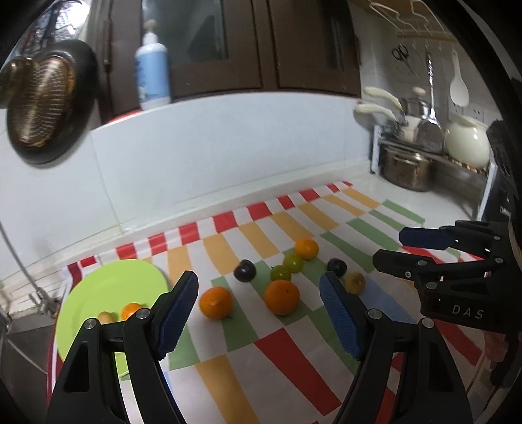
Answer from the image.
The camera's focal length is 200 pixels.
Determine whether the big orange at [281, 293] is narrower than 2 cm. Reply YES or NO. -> NO
